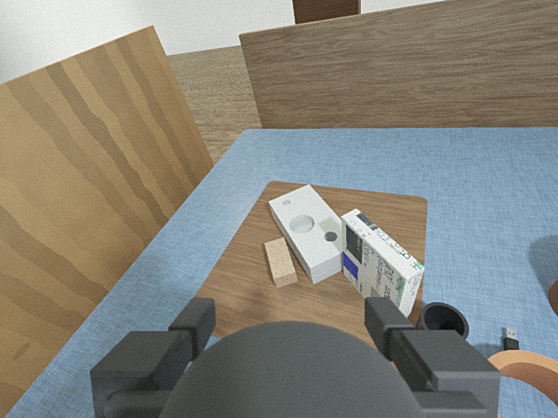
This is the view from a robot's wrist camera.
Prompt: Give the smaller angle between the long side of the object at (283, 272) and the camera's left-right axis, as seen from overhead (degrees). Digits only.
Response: 77

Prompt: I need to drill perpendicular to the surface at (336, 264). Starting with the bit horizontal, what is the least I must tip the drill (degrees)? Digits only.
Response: 0

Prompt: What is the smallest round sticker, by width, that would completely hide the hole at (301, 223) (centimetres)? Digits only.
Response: 4

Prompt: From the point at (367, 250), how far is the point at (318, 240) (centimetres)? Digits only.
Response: 11

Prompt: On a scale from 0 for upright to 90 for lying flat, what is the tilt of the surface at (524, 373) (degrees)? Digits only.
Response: 0

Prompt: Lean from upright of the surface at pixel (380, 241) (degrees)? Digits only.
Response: 90

